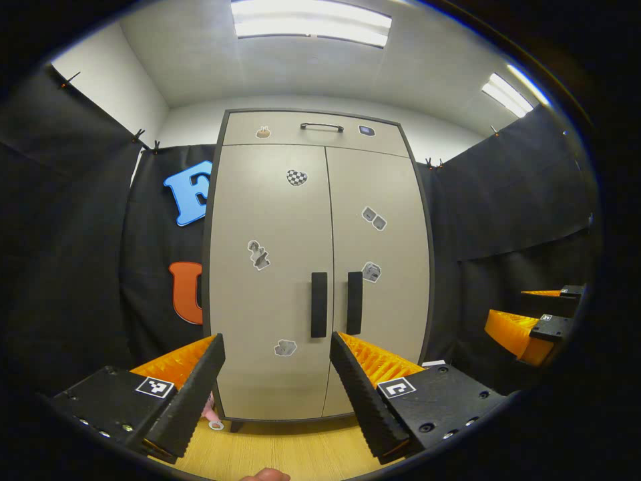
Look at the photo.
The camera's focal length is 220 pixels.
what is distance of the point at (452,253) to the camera around 105.0 cm
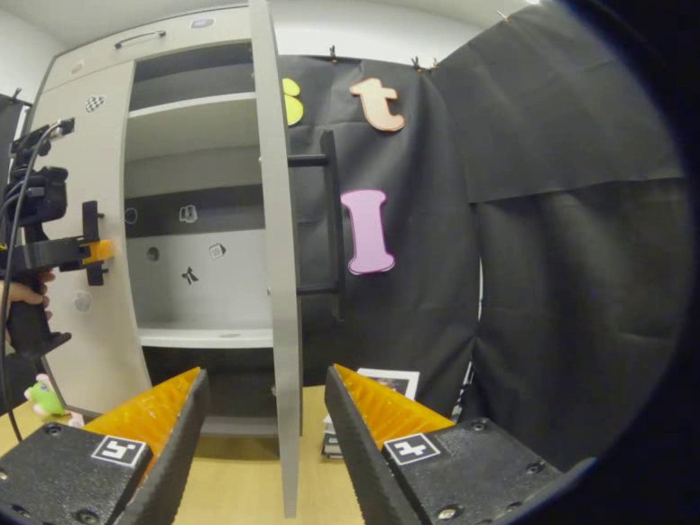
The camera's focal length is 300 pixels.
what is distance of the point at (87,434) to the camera around 4.6 cm
